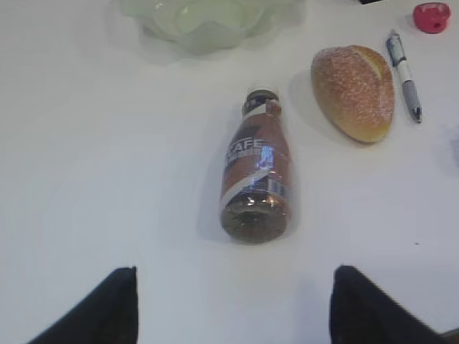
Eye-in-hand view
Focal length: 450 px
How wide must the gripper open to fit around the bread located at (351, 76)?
Best guess: 7.4 centimetres.
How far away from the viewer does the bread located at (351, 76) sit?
The depth is 40.5 centimetres.
